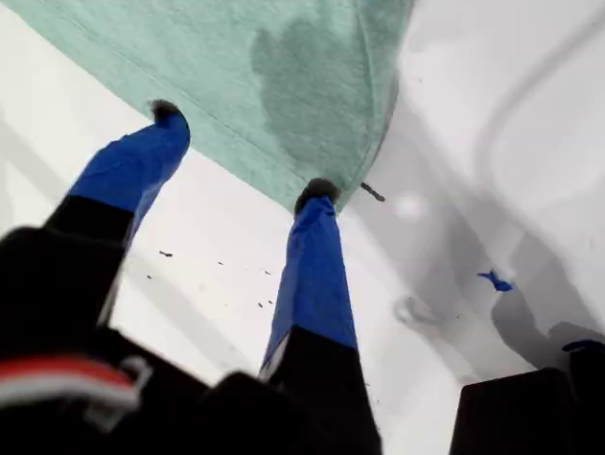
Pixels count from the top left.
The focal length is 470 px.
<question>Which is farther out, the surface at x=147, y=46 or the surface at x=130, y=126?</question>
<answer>the surface at x=130, y=126</answer>
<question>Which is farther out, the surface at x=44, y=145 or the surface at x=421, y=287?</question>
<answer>the surface at x=44, y=145</answer>
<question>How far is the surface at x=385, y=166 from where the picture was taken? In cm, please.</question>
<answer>approx. 21.1 centimeters</answer>
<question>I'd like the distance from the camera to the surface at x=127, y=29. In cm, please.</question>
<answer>approx. 23.9 centimeters</answer>
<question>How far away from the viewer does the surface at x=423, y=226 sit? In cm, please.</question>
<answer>approx. 21.7 centimeters</answer>
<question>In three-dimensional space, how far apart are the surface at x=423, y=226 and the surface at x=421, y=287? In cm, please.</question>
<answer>approx. 3.4 centimeters</answer>
